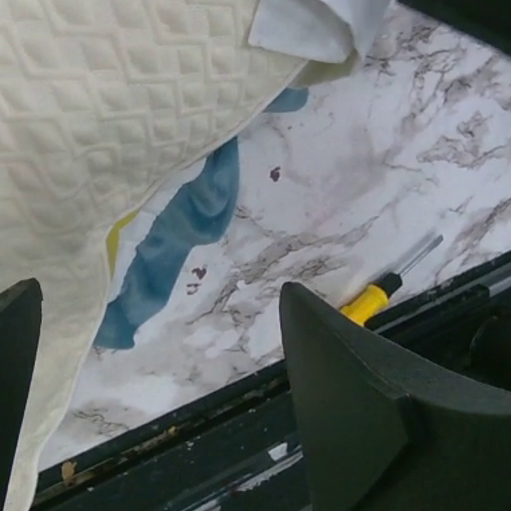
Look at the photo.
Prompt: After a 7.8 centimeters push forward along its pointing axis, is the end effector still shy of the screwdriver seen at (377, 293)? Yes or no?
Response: yes

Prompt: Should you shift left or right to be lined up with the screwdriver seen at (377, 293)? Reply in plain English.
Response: From the hand's current position, the screwdriver seen at (377, 293) is to the right.

